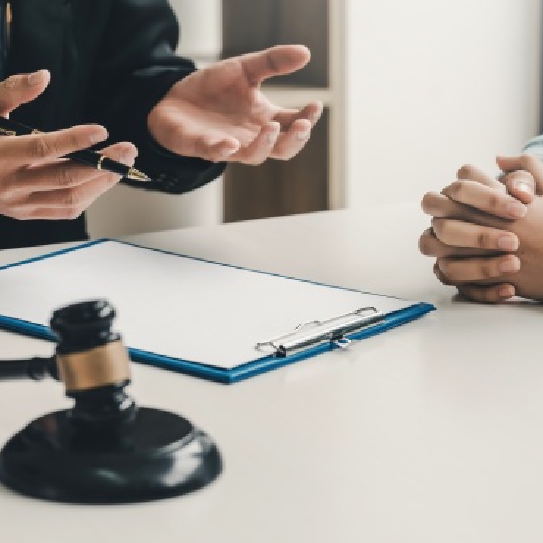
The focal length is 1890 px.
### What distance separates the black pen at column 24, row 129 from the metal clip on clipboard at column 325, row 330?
29.7 centimetres.

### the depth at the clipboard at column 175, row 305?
124.2 centimetres.

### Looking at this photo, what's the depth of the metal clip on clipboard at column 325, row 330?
117.3 centimetres.

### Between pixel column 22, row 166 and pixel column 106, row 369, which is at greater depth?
Pixel column 22, row 166.

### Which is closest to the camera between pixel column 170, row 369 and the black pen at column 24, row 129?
Pixel column 170, row 369.

